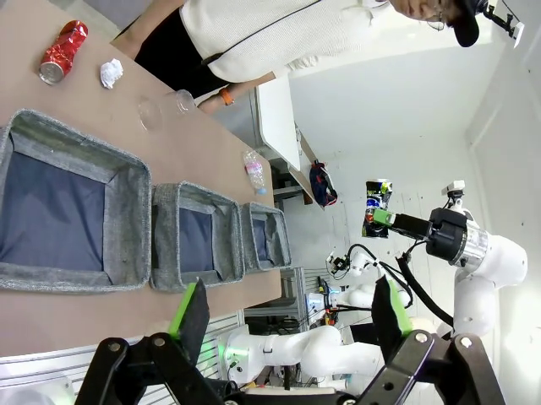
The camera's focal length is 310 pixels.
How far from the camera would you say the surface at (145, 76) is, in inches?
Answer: About 25.6 inches.
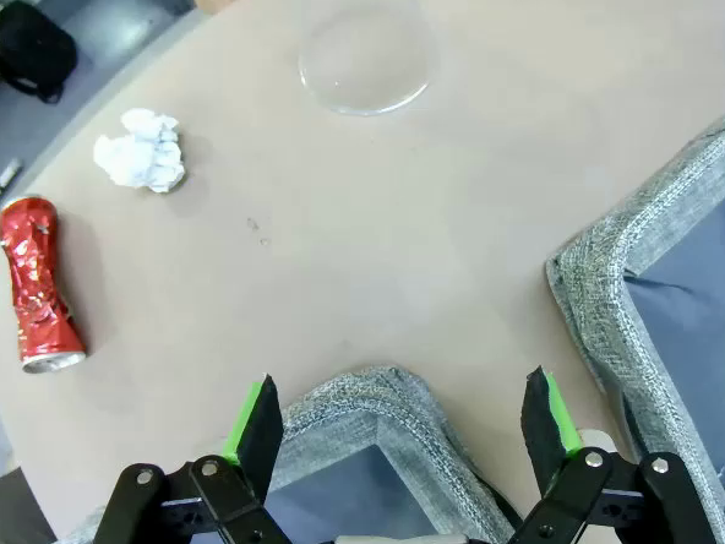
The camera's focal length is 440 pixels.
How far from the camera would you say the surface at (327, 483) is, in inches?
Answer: About 9.1 inches.
